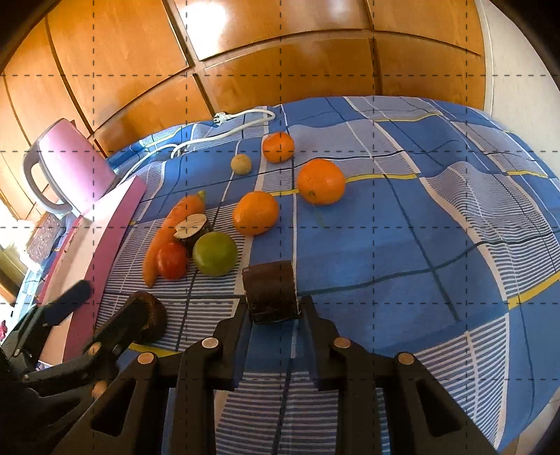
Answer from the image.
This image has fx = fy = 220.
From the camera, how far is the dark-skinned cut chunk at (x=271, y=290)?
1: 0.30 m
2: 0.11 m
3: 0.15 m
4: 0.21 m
2: 0.11 m
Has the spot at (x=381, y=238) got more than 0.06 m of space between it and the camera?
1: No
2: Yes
2: Yes
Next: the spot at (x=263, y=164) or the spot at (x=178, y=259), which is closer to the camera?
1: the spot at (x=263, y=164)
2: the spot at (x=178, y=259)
2: the spot at (x=178, y=259)
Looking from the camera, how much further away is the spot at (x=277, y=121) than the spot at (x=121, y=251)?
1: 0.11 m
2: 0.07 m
1: 0.11 m
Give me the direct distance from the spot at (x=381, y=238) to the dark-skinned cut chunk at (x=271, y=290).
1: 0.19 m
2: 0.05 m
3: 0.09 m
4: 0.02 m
3: 0.09 m
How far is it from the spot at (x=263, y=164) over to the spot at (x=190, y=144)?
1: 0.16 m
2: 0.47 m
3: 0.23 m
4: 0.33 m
1: 0.16 m
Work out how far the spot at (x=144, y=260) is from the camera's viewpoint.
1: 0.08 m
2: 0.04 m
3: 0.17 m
3: 0.17 m
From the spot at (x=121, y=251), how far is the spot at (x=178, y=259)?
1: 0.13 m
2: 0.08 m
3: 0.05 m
1: 0.13 m
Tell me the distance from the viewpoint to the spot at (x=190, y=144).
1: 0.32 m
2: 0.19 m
1: 0.32 m
